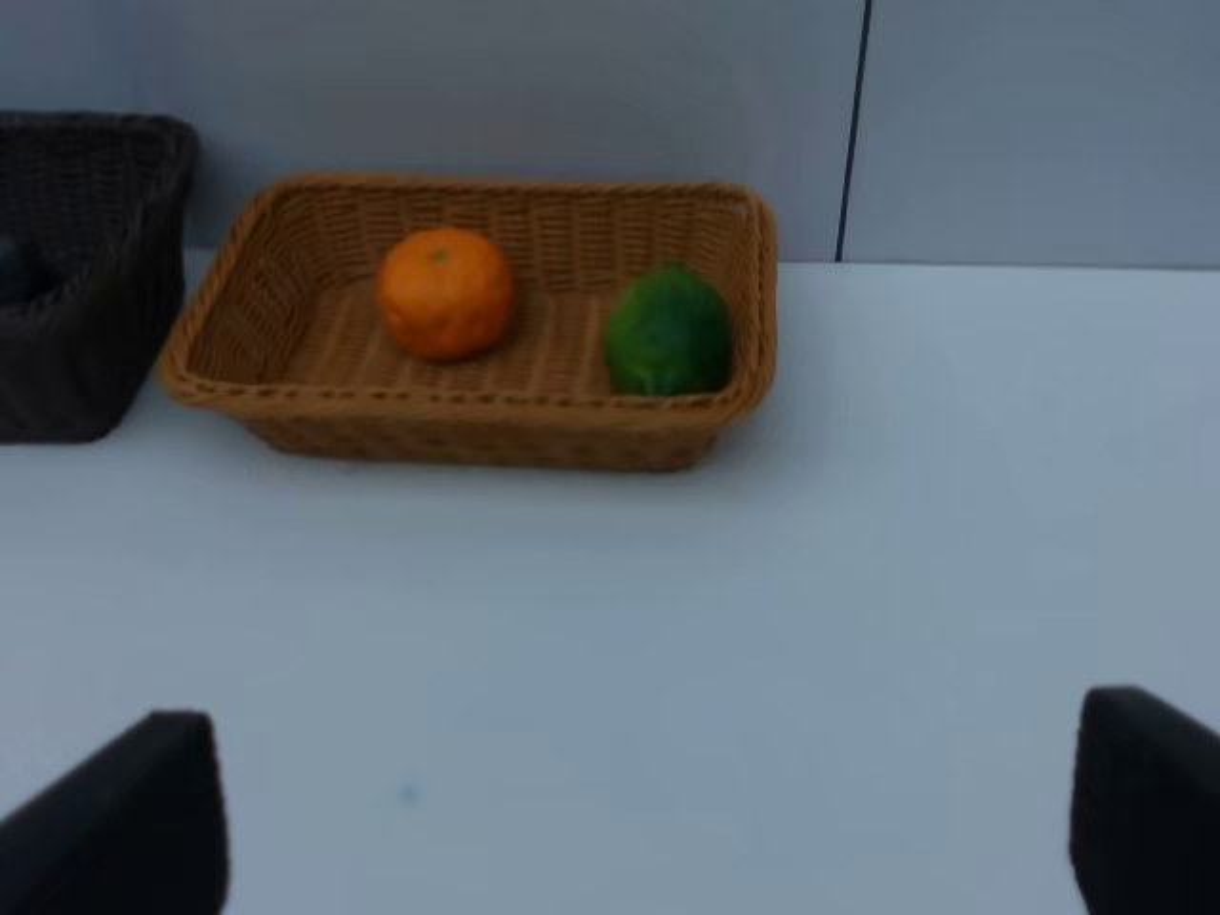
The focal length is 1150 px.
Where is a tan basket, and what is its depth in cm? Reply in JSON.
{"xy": [477, 427], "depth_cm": 54.0}
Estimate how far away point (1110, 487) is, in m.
0.555
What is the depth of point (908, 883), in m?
0.415
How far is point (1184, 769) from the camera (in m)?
0.097
